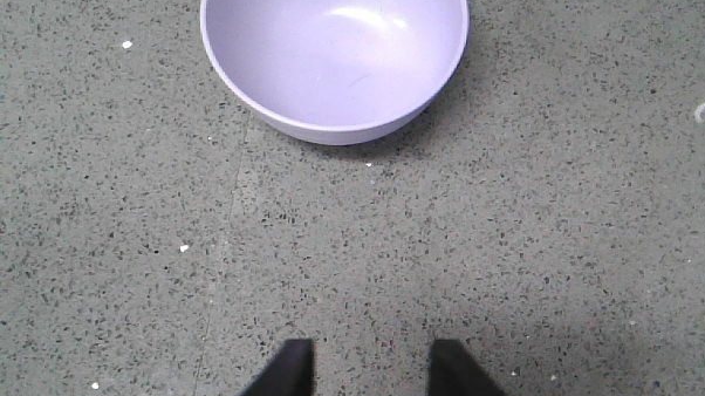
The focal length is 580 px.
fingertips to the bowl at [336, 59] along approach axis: 10.0 inches
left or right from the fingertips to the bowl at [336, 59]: left
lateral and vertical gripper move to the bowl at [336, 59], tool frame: left 0.7 inches, then up 1.8 inches
